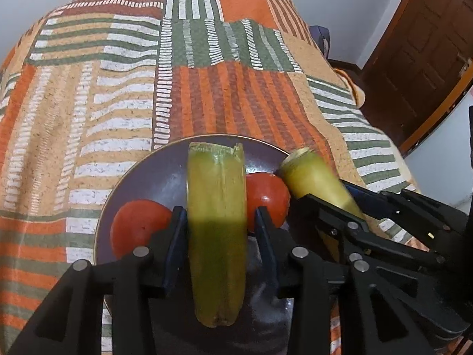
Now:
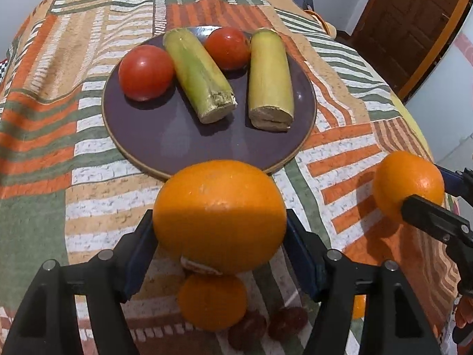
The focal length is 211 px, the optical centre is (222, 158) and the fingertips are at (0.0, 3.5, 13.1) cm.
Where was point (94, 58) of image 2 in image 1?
[79, 154]
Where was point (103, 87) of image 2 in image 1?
[92, 230]
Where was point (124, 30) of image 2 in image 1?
[116, 105]
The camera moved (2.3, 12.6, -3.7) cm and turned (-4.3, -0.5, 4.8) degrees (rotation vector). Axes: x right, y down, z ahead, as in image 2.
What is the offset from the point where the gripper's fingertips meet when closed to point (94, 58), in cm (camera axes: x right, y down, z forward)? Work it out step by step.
Same point in image 1: (79, 154)
Lens distortion: too large to triangulate
Depth ~ 20.2 cm
Right of the camera ~ -15.6 cm
Down from the camera ~ -12.2 cm
From the fingertips = (right, down, depth) - fingertips = (-15.6, -12.2, 20.2) - (0.0, 3.5, 13.1) = (-15.6, -15.7, 7.1) cm
Between the fingers? no
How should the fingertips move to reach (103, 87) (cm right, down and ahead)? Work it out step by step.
Same point in image 1: (92, 230)
Lens distortion: too large to triangulate
Depth ~ 17.6 cm
Right of the camera ~ -11.8 cm
Down from the camera ~ -7.0 cm
From the fingertips = (right, down, depth) - fingertips = (-11.8, -7.0, 17.6) - (0.0, 3.5, 13.1) = (-11.8, -10.5, 4.5) cm
Between the fingers? no
